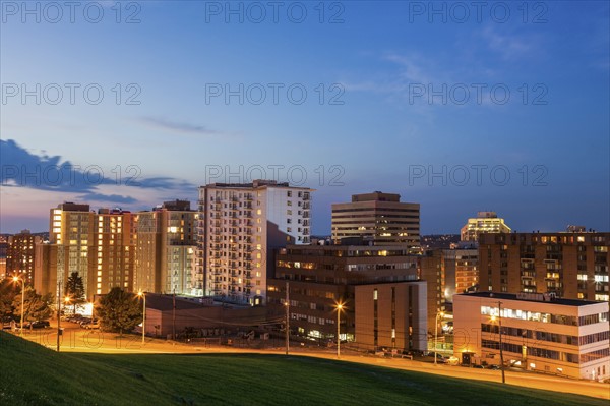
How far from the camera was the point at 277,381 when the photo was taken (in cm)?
3428

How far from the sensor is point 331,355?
7638 cm

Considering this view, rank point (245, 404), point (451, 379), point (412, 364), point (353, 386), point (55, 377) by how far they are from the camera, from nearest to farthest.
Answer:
point (55, 377)
point (245, 404)
point (353, 386)
point (451, 379)
point (412, 364)

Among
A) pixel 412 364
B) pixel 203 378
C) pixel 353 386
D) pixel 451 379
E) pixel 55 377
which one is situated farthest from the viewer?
pixel 412 364

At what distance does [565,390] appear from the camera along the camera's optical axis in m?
61.0

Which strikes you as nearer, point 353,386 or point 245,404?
point 245,404

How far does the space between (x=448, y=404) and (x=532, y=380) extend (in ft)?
119

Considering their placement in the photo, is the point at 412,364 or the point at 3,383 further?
the point at 412,364

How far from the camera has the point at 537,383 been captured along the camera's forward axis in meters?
64.5

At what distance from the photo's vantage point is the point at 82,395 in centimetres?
1822

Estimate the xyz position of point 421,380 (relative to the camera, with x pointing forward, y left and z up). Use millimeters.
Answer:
(46656, -10215, -15523)

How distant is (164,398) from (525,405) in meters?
27.4

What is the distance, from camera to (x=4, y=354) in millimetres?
20297

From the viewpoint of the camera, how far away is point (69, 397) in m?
17.5

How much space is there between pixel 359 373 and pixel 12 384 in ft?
109

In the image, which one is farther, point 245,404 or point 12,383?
point 245,404

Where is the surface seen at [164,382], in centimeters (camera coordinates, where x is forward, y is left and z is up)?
(2752, 729, -926)

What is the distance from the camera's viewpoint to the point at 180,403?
22938 mm

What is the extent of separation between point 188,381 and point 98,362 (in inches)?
213

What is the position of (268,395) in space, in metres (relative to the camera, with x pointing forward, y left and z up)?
(28.72, 1.95, -10.38)

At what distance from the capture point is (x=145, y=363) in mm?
34375

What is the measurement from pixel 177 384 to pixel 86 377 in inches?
253

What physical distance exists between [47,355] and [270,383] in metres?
13.8
